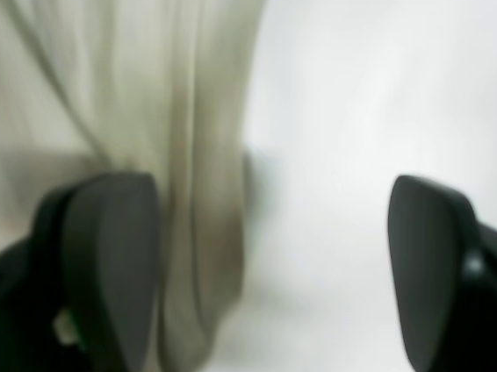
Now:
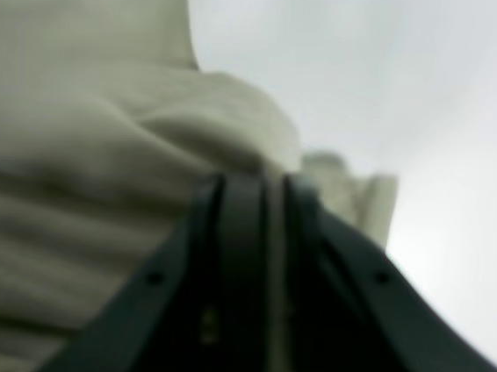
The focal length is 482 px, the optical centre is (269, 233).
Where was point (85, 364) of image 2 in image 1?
on the gripper
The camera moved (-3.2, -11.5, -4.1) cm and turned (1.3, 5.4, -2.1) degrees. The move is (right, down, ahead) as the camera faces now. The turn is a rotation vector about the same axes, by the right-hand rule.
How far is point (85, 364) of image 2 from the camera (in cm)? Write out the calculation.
Same point in image 1: it moves with the camera, so can't triangulate
Depth ≈ 6.5 cm
